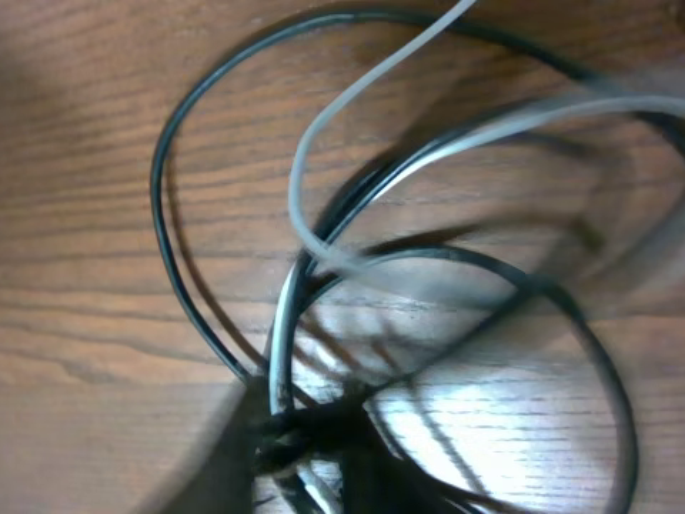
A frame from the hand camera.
Give an estimate of the distance between pixel 366,259 and pixel 19,399. Report lengths in cm. 20.1
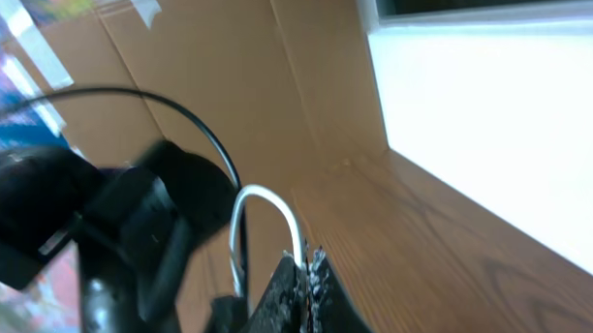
Give an estimate of the distance between pixel 99,78 and pixel 591,317. Report lengths in cm. 102.3
